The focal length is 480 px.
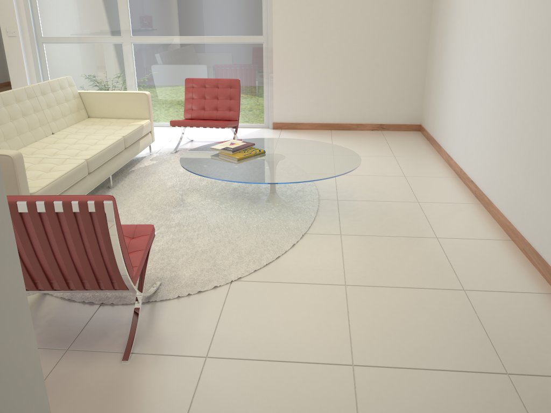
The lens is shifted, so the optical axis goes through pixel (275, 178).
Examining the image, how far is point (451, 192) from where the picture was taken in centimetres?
436

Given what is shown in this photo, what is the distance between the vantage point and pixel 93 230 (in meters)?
2.12

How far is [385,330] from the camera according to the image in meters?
2.48

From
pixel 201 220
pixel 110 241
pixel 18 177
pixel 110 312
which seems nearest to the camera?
pixel 110 241

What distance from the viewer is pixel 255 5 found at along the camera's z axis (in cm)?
634

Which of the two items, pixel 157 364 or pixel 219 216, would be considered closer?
pixel 157 364

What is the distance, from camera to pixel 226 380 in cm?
215

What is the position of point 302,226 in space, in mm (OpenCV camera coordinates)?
(210, 369, 3681)

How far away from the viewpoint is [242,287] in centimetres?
288

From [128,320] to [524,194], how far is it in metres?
2.69

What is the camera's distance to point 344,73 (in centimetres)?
647

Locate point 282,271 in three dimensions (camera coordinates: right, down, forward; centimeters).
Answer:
(5, 60, 305)

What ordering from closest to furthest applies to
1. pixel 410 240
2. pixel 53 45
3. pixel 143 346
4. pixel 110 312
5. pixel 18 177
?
pixel 143 346, pixel 110 312, pixel 18 177, pixel 410 240, pixel 53 45

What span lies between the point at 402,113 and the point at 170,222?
13.2 ft

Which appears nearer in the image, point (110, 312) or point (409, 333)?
point (409, 333)

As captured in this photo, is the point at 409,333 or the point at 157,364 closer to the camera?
the point at 157,364

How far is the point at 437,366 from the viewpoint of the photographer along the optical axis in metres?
2.22

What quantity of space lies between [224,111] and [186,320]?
11.9 ft

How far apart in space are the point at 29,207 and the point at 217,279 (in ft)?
4.07

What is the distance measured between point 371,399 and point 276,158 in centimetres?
230

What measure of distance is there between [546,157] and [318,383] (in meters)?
2.02

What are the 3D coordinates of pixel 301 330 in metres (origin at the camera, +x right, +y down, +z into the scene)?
(0.14, 0.79, 2.48)

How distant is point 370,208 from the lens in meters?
4.01
